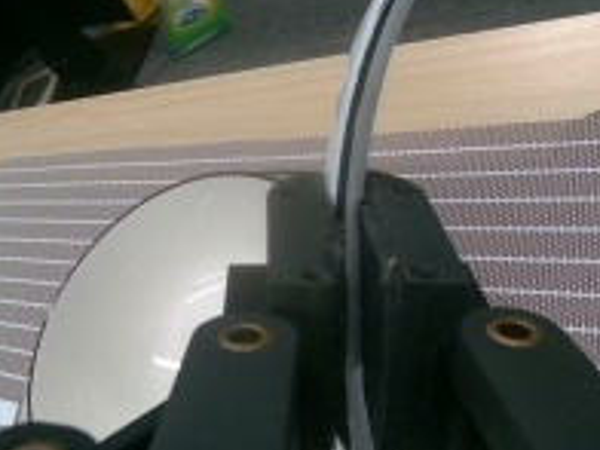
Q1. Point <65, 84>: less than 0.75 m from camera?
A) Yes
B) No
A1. B)

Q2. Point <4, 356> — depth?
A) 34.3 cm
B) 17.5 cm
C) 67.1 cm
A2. A)

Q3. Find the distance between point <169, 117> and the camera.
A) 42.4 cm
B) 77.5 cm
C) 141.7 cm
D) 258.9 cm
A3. A)

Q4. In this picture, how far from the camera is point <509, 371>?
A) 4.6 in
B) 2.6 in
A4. B)

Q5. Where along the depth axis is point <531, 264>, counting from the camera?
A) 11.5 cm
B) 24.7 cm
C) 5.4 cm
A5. B)

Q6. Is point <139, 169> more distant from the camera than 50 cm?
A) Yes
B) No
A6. B)

